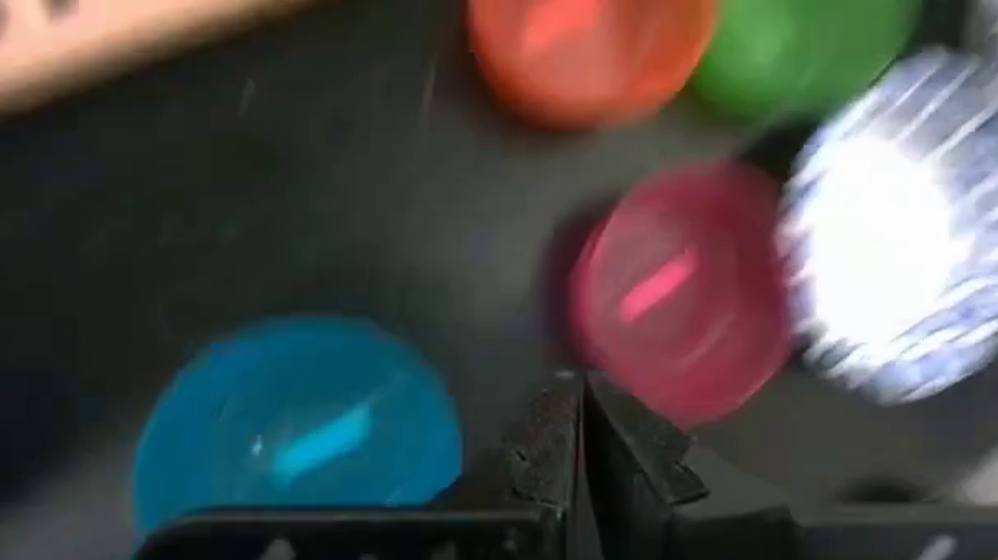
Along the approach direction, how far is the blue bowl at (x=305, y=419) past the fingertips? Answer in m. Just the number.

0.125

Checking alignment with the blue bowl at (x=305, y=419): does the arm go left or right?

left

